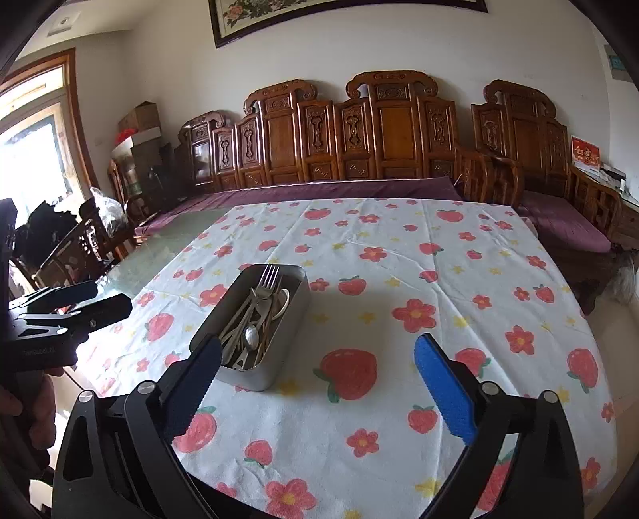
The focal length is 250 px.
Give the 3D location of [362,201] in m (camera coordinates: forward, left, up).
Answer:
(0.736, -0.139, 0.210)

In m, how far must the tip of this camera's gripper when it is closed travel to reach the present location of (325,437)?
0.179

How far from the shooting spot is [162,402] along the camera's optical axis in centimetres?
6.3

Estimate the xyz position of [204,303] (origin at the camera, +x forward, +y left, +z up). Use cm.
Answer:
(45.4, 22.8, -6.9)

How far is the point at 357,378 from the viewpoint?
0.936ft

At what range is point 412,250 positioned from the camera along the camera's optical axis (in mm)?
489

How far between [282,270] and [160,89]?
228.3cm

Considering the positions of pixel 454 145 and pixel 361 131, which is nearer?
pixel 454 145

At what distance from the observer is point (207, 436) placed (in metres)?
0.233

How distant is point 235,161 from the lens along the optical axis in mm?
1535

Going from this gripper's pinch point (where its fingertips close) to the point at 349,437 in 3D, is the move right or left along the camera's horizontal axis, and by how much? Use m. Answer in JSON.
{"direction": "right", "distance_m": 0.034}

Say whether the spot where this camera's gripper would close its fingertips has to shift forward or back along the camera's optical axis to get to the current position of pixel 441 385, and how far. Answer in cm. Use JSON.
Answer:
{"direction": "back", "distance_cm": 4.3}

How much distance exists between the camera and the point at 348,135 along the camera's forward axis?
1.245 m

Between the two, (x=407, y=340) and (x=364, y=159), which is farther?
(x=364, y=159)

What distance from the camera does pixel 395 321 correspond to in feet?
1.144

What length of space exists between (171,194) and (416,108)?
1.831m

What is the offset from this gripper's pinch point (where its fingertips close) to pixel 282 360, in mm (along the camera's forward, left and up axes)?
(184, 49, -86)

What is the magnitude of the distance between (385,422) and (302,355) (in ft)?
0.487

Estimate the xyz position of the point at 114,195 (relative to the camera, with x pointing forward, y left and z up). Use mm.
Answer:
(1419, 1653, 598)

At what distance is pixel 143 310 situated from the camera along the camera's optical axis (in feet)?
1.522

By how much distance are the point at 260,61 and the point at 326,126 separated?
2.262 ft

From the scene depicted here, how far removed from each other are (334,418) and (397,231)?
0.442m

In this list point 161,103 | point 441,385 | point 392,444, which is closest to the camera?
point 441,385

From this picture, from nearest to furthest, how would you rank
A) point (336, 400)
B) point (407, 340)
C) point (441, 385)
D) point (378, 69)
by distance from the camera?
1. point (441, 385)
2. point (336, 400)
3. point (407, 340)
4. point (378, 69)

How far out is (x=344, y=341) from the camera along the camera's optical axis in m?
0.336

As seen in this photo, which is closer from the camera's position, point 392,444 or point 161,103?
point 392,444

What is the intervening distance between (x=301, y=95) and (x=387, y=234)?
3.946 feet
